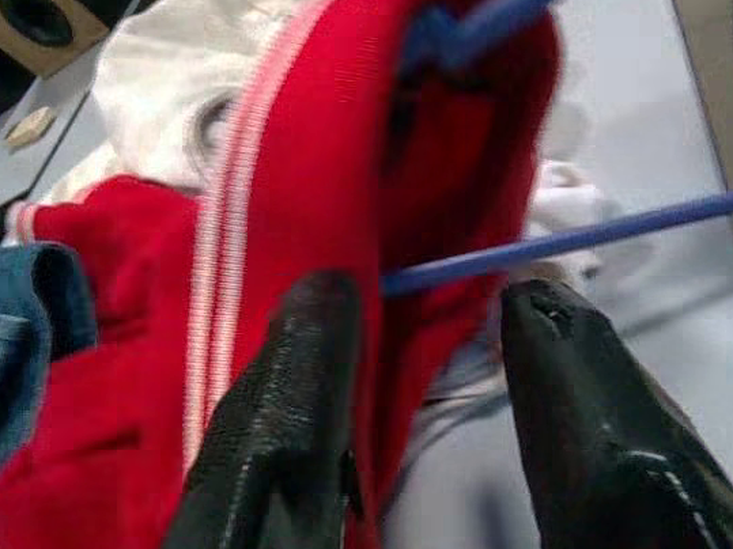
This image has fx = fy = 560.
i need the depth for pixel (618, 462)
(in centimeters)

Its depth is about 5.8 cm.

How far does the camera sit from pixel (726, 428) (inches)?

Maybe 6.9 in.

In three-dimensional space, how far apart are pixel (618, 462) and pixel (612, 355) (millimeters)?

16 mm

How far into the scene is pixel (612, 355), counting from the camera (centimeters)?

Estimated at 6.9 cm.

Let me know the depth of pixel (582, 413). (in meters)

Approximately 0.064 m.

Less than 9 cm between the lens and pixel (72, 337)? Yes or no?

No.

